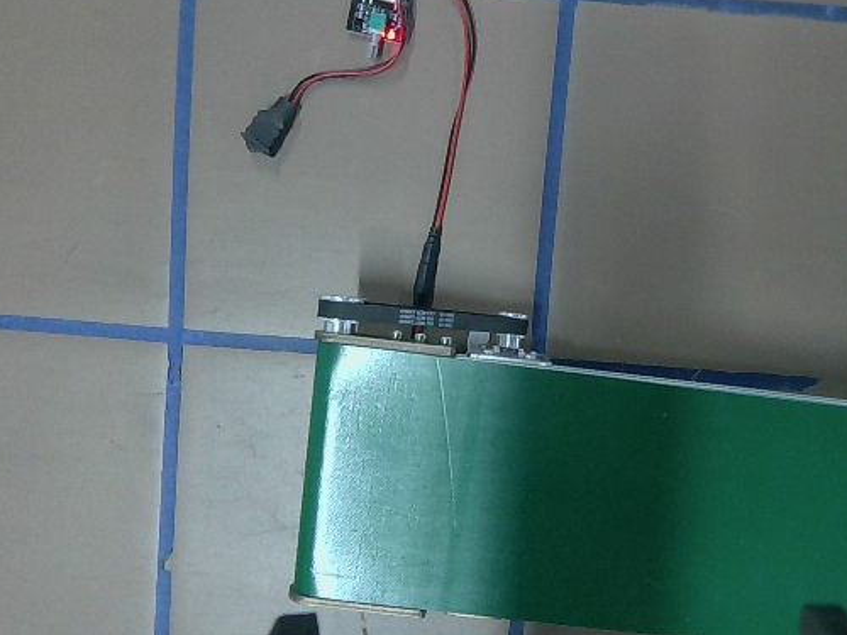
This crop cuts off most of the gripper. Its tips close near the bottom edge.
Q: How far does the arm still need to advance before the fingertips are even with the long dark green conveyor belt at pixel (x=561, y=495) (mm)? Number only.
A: 287
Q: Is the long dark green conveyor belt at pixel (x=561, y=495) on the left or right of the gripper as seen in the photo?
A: right
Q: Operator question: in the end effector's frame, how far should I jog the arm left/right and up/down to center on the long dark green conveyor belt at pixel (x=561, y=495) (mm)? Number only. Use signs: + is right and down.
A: 25, 62
